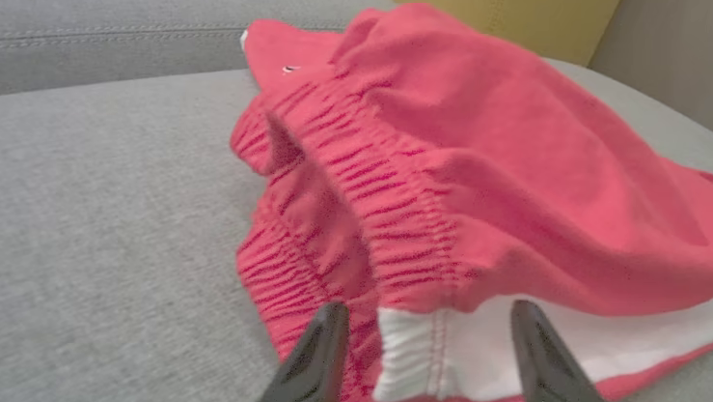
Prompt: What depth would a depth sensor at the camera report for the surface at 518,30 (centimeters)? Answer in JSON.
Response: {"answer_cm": 62.8}

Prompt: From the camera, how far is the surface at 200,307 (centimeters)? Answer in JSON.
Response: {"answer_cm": 14.4}

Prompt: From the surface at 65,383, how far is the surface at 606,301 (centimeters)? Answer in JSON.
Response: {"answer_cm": 15.1}

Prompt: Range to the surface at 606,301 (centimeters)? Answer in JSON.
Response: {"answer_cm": 13.7}

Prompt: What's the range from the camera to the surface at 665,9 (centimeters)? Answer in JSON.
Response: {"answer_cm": 68.9}

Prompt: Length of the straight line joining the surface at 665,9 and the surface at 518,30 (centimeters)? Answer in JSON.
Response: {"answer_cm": 26.4}

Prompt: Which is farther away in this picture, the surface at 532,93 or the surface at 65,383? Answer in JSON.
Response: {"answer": "surface at 532,93"}

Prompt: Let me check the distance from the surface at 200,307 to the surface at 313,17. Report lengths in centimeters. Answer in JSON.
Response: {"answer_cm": 44.2}

